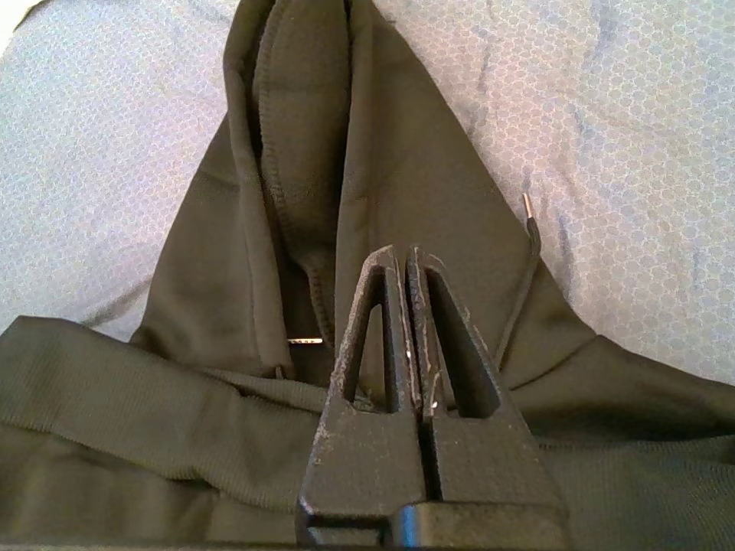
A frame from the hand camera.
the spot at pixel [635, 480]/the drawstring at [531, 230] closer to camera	the spot at pixel [635, 480]
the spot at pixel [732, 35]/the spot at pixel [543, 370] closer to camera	the spot at pixel [543, 370]
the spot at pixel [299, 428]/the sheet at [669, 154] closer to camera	the spot at pixel [299, 428]
